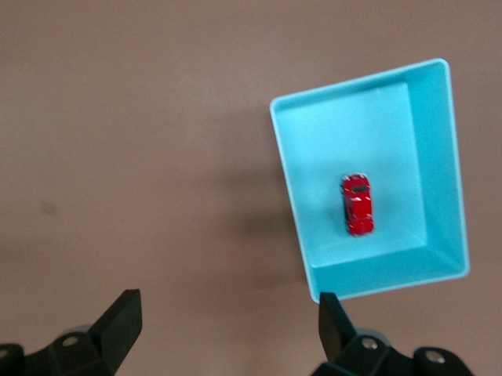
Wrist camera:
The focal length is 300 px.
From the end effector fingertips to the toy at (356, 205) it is 38.9 cm.
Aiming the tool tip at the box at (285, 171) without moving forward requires 6.3 cm to the right and 5.1 cm up.
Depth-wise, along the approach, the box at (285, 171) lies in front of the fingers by 30.3 cm.
